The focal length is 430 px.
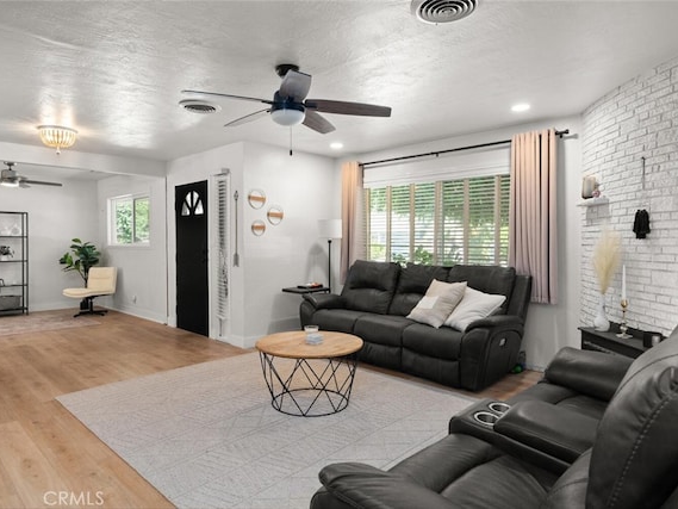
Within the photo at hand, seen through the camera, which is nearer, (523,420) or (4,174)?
(523,420)

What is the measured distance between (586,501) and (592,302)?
341 cm

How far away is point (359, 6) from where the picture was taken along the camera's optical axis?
7.17 feet

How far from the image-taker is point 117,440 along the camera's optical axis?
272cm

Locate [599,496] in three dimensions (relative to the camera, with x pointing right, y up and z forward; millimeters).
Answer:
(534, -496, 898)

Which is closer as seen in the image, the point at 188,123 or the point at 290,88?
the point at 290,88

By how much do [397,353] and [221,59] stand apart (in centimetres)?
293

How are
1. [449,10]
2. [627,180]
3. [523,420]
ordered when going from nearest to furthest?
1. [523,420]
2. [449,10]
3. [627,180]

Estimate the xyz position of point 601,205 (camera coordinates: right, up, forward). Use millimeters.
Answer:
(2261, 422, 3781)

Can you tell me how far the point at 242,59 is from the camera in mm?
2777

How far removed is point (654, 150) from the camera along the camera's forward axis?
3.09 meters

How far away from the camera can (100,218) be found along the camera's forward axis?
852 cm

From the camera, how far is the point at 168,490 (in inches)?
86.2

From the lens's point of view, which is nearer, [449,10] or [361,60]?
[449,10]

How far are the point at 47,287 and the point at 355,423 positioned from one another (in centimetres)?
759

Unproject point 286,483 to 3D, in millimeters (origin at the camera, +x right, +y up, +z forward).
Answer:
(-279, -1214, 2279)

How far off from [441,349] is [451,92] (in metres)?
2.16

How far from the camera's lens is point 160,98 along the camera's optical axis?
3539mm

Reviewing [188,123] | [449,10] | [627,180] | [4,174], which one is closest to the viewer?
[449,10]

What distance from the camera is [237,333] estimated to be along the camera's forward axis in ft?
17.5

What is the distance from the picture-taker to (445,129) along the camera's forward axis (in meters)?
4.66

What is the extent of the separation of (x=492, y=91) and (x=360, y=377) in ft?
8.97

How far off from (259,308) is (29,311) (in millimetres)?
5263
